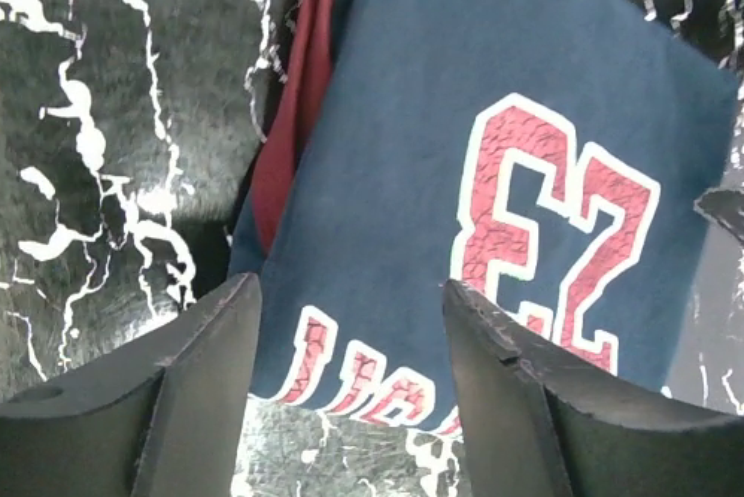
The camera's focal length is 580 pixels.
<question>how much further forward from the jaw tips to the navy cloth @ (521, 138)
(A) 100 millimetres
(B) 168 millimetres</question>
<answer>(A)</answer>
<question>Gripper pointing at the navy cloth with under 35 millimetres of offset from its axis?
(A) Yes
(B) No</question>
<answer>(B)</answer>
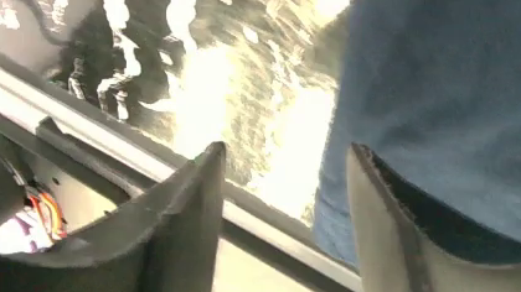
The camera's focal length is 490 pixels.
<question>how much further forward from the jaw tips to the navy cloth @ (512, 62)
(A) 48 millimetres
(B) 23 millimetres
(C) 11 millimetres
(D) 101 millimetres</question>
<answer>(C)</answer>
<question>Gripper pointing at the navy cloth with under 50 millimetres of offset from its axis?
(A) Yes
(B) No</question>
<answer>(B)</answer>
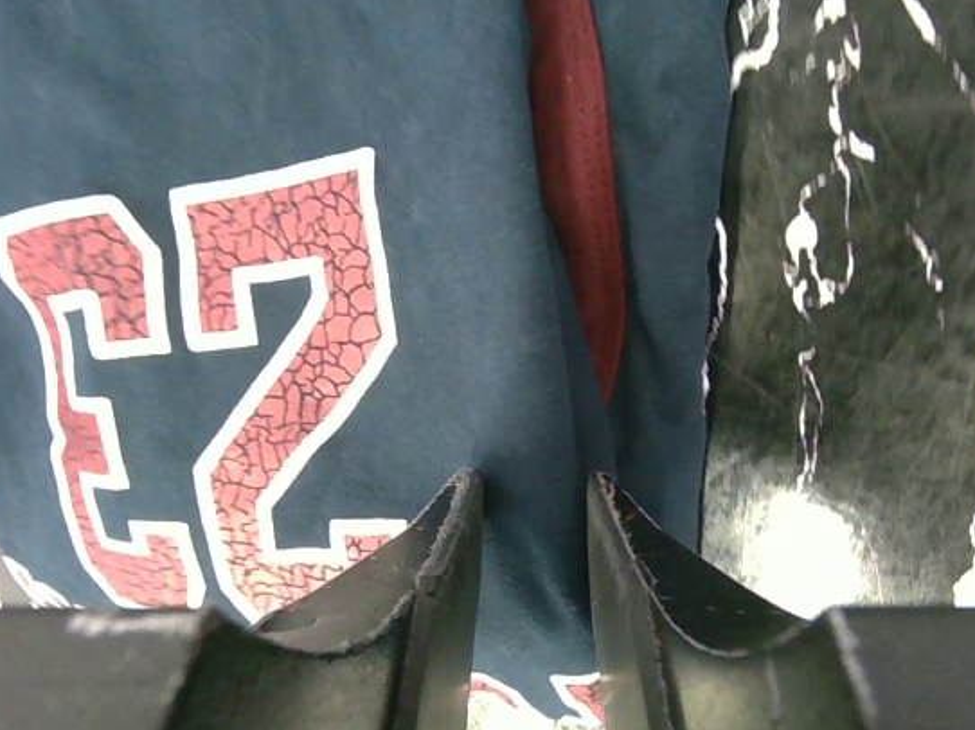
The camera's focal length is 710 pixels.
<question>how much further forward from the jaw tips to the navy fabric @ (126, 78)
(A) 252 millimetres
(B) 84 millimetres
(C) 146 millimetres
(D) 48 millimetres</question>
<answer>(B)</answer>
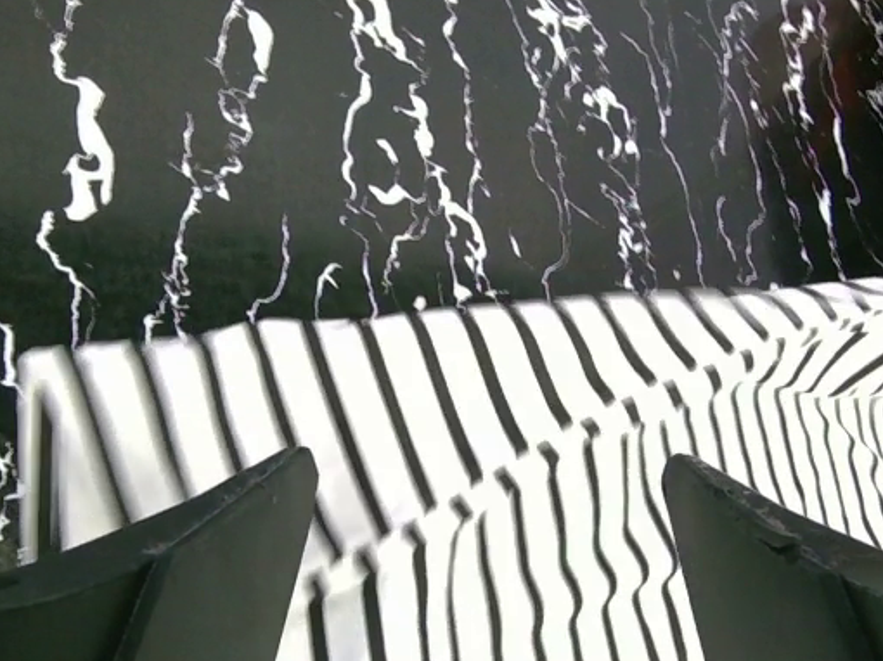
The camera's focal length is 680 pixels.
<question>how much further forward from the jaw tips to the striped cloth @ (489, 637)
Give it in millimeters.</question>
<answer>11 millimetres</answer>
